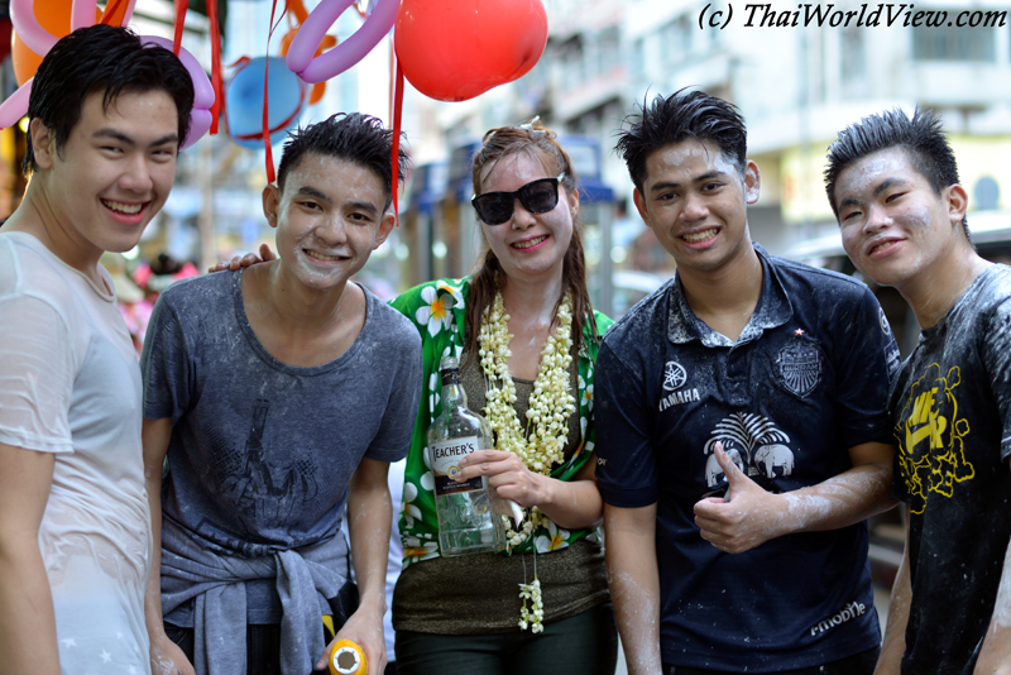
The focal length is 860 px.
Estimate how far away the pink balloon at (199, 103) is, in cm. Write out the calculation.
Opposite edges: (146, 35), (188, 147)
Actual span ≈ 35.1 cm
Span in pixels = √((188 − 146)² + (147 − 35)²) = 120 px
Depth = focal length × actual span ÷ span in pixels = 860 × 35.1 ÷ 120 = 251.6 cm
